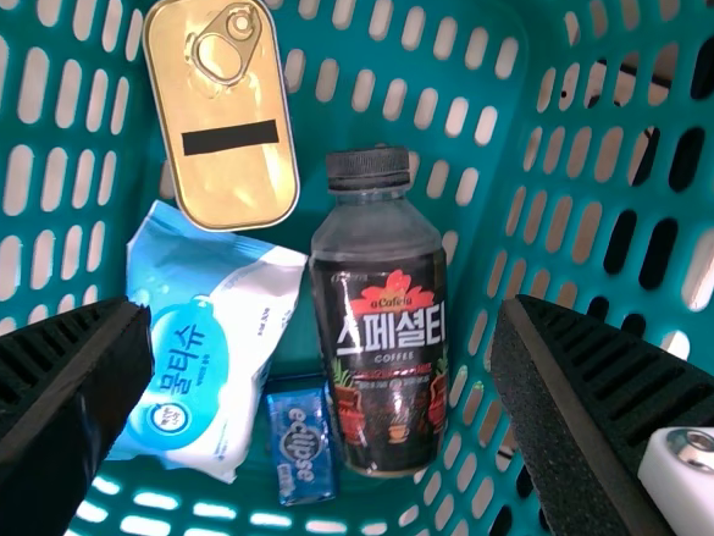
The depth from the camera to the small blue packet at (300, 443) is 27.9 cm.
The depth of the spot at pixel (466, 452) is 24.7 cm.
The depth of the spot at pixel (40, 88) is 16.8 cm.
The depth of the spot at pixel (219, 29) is 19.9 cm.
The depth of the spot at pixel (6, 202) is 16.8 cm.
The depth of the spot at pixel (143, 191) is 25.5 cm.
